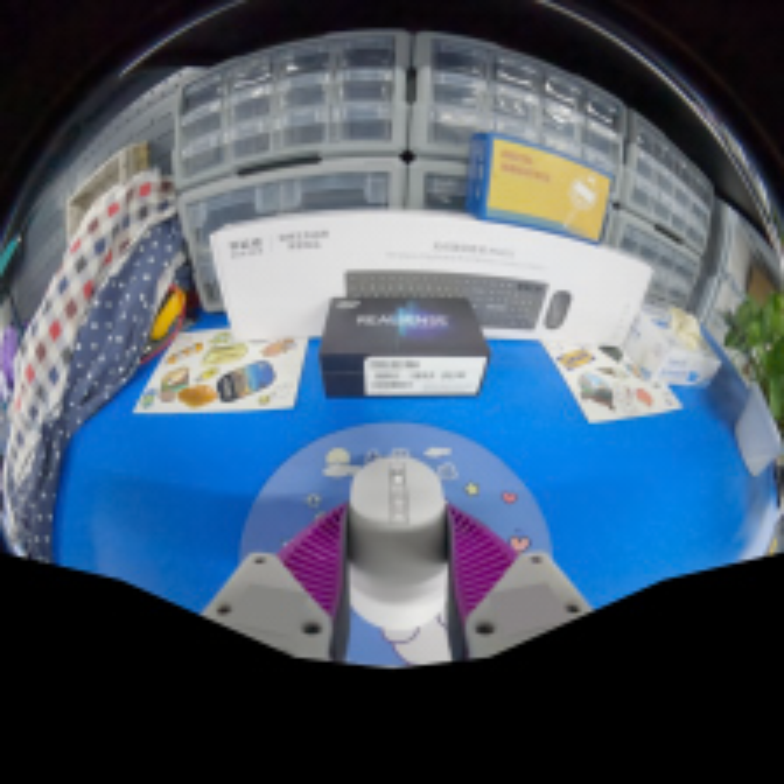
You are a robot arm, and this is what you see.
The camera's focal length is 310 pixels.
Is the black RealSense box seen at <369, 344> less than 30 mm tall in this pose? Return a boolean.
False
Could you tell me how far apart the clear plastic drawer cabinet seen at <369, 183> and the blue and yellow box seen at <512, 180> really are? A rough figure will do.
Around 149 mm.
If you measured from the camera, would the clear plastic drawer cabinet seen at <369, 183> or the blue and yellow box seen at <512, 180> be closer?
The blue and yellow box.
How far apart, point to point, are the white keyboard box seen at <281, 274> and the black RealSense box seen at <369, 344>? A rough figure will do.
Around 127 mm.
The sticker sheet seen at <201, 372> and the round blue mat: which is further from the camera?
The sticker sheet.
